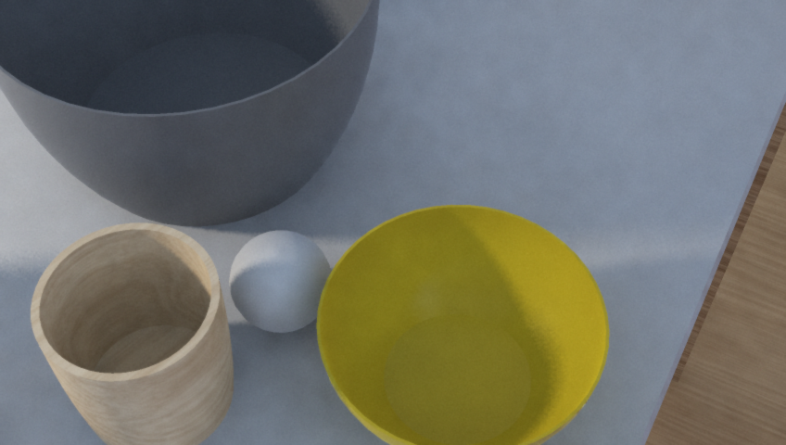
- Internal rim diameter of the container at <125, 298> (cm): 6
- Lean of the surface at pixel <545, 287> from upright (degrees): 29
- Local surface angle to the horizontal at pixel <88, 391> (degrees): 89
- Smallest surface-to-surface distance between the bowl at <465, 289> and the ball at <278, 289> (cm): 1
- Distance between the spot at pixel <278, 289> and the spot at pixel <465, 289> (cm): 8
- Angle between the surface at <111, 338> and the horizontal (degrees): 84
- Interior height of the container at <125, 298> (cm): 6
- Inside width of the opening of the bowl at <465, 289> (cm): 11
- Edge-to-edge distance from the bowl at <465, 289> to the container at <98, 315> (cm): 3
